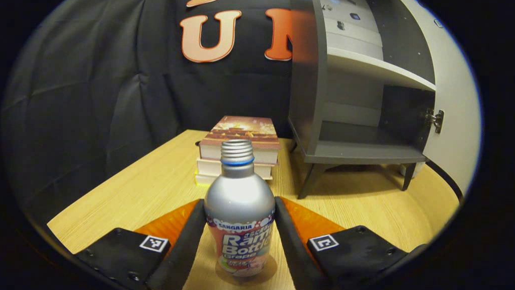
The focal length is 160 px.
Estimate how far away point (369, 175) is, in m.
0.35
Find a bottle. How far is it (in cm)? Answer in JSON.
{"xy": [238, 199], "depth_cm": 10.4}
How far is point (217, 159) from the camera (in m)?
0.35
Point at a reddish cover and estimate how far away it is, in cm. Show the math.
Pixel: (252, 128)
Edges: (210, 130), (276, 134)
Apparent span = sqrt((276 - 210)^2 + (134 - 130)^2) = 66 px
Physical span: about 17.4 cm
Distance = focal length * physical span / apparent span = 160 * 17.4 / 66 = 42.2 cm
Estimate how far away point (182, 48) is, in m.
0.68
